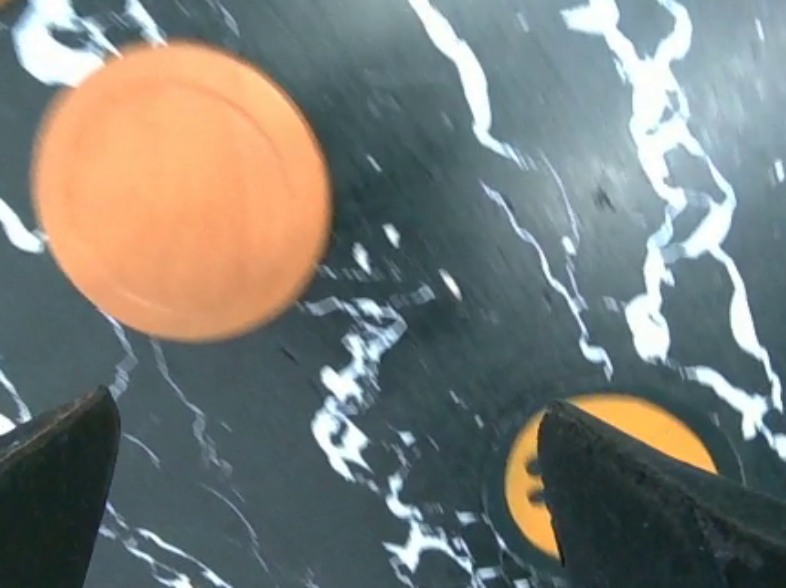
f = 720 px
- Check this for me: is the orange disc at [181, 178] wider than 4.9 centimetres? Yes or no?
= yes
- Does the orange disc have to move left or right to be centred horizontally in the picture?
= right
